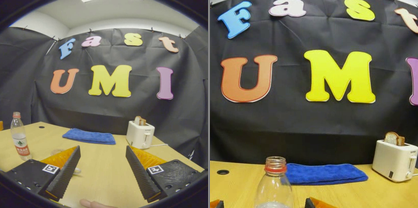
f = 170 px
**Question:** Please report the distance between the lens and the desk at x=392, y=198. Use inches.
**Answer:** 15.7 in

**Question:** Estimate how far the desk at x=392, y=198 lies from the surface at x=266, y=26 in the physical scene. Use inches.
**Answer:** 41.4 in

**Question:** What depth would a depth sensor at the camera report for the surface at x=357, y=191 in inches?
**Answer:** 17.9 in

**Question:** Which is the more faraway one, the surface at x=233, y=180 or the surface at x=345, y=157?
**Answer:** the surface at x=345, y=157

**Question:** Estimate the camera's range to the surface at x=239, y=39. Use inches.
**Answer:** 30.6 in

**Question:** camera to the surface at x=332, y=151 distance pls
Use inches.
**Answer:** 28.3 in

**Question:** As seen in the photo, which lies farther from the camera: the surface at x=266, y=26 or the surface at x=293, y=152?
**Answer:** the surface at x=266, y=26

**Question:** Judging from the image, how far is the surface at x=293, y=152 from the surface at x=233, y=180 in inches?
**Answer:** 12.3 in

